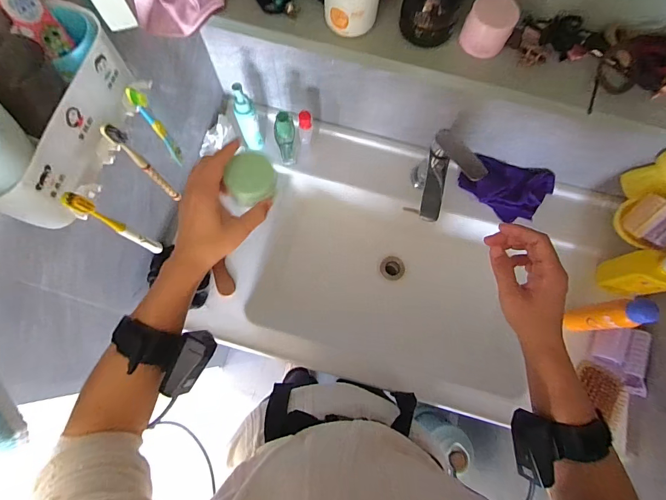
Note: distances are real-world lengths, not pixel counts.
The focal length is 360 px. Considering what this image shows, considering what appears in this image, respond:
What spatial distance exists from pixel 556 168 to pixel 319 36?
1.796ft

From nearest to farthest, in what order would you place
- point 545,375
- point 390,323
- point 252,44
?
point 545,375 → point 252,44 → point 390,323

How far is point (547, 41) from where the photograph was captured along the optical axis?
40.2 centimetres

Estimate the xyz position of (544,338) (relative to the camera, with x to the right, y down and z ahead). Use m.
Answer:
(0.211, 0.088, 0.355)

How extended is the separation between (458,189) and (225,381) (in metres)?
1.042

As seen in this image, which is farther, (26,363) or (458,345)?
(458,345)

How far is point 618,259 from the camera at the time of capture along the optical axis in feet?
2.149

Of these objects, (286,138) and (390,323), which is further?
(390,323)

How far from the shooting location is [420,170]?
2.314 feet

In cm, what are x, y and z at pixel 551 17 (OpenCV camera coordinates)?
(24.9, -26.4, 40.5)

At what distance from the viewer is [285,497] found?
10.31 inches

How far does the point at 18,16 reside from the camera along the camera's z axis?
315 mm

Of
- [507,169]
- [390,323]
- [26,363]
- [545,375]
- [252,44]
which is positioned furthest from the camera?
[390,323]

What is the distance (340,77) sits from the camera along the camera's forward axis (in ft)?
2.016

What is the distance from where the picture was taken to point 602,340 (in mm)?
639

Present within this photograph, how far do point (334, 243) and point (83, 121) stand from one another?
1.884 ft

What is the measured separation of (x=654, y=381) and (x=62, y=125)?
0.922 meters

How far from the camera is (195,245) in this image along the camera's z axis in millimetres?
366

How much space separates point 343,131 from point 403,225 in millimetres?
244

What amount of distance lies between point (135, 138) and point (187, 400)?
100.8cm

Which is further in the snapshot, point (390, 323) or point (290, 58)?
point (390, 323)

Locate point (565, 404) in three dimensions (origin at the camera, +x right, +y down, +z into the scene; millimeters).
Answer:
(234, 156, 357)

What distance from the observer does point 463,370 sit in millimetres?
756
